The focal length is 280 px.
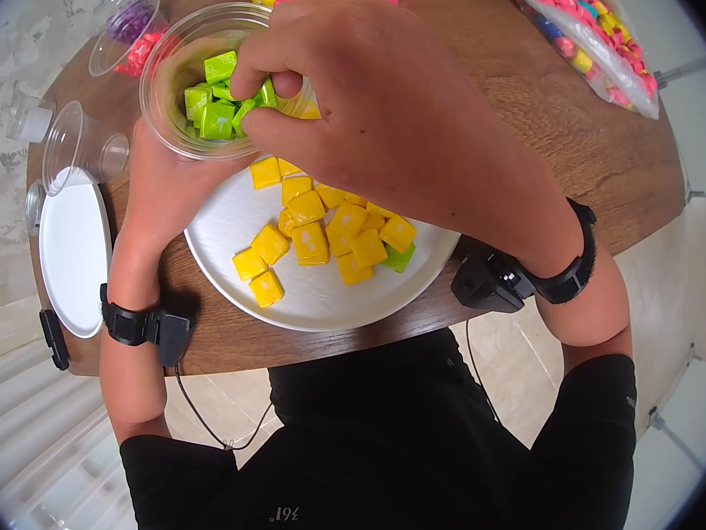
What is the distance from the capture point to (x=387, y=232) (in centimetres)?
19.1

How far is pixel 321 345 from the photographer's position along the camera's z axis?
232 millimetres

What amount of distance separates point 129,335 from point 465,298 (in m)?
0.263

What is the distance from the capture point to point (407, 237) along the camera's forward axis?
0.634 feet

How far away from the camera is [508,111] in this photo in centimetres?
19.3

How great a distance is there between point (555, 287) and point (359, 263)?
0.437 ft

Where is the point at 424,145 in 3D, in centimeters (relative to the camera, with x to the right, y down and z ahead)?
(2.3, -3.7, 7.9)

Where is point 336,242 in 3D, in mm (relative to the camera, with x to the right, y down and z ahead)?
(-12, -16, 201)

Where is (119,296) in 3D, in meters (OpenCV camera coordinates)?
(-0.187, 0.028, 0.163)

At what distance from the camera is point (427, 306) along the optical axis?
0.735 feet

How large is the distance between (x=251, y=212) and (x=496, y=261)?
18.1 cm

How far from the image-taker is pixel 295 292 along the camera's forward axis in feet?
0.700

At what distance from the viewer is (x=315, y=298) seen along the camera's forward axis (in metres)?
0.213

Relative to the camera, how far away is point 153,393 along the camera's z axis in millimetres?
218

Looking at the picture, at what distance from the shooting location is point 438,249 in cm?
20.2
